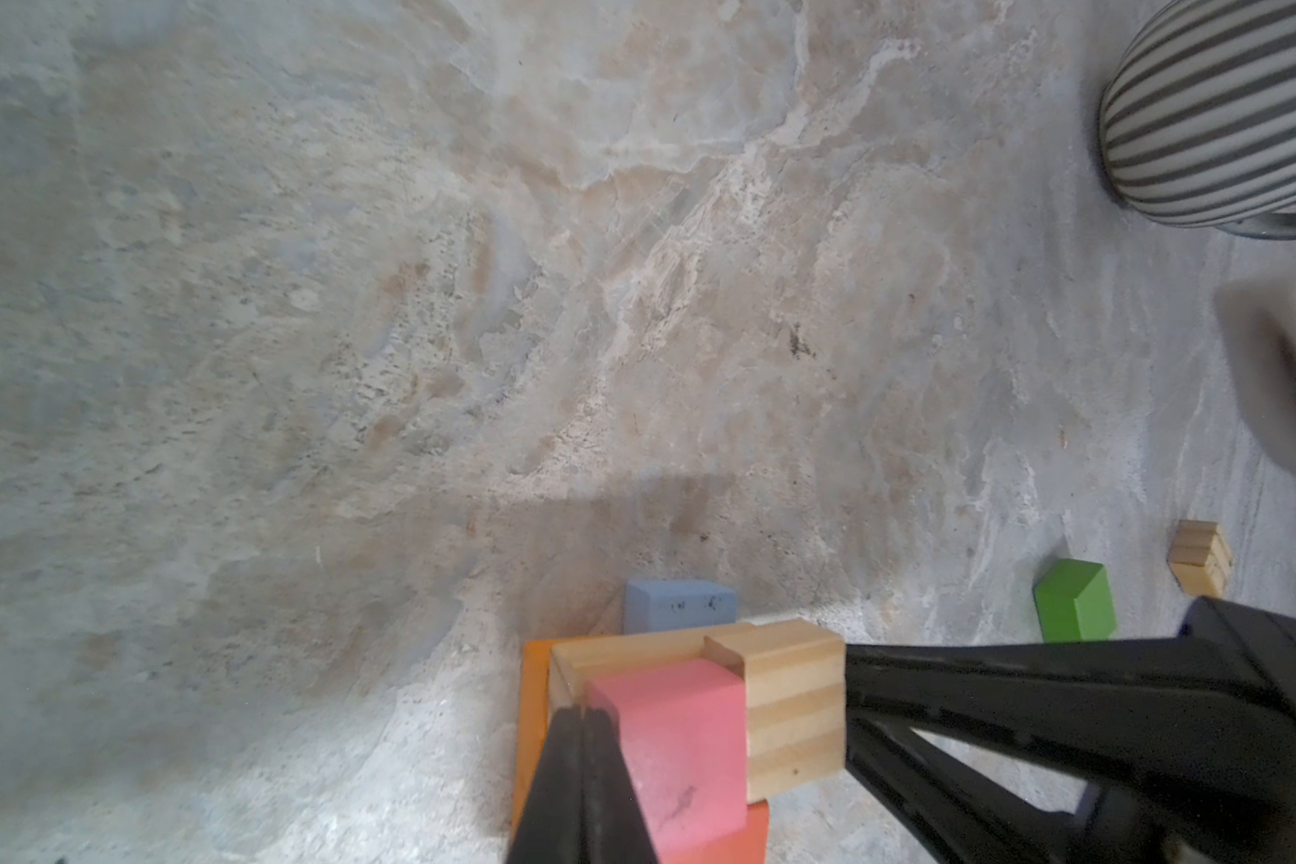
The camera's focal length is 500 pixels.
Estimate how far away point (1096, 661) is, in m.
0.104
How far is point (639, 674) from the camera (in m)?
0.106
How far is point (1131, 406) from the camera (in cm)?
27.2
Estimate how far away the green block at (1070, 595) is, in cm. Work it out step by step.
Real span ≈ 3.5 cm
Endpoints: (1034, 601), (1111, 589)
Span in the image = √((1111 - 1034)² + (601 - 589)²) = 78 px
Depth = focal length × real span / span in the image = 500 × 3.5 / 78 = 22.4 cm
